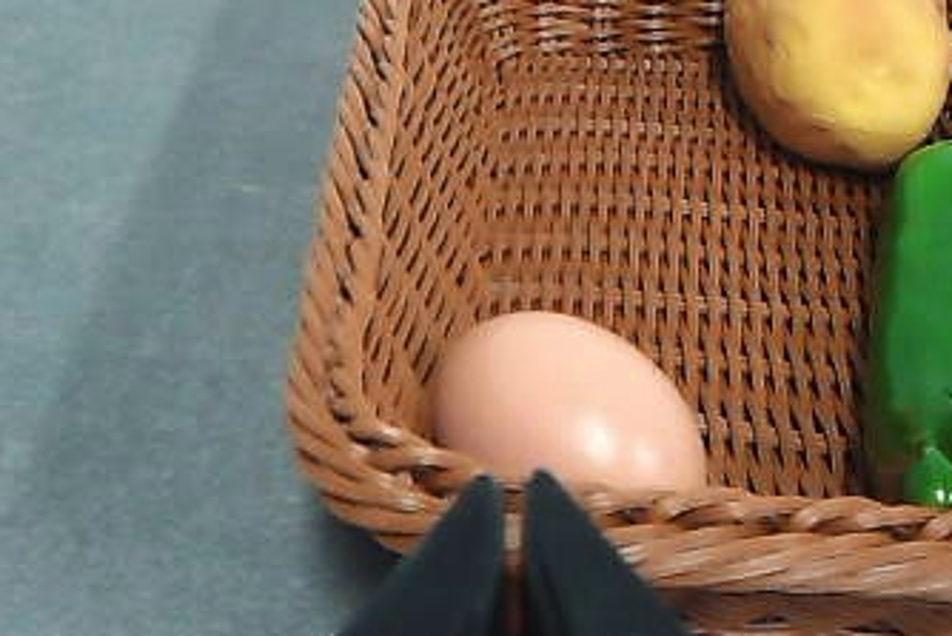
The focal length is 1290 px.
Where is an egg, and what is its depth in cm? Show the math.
Location: (534, 392)
Edges: (431, 390), (687, 405)
Apparent span = √((687 - 431)² + (405 - 390)²) = 256 px
Physical span ≈ 4.9 cm
Distance from the camera = focal length × physical span / apparent span = 1290 × 4.9 / 256 = 24.7 cm
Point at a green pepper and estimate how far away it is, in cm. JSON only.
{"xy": [944, 235], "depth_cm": 31.1}
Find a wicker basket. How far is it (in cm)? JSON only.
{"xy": [545, 144], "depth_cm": 38.9}
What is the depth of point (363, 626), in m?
0.093
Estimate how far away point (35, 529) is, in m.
0.259
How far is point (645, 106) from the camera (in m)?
0.412
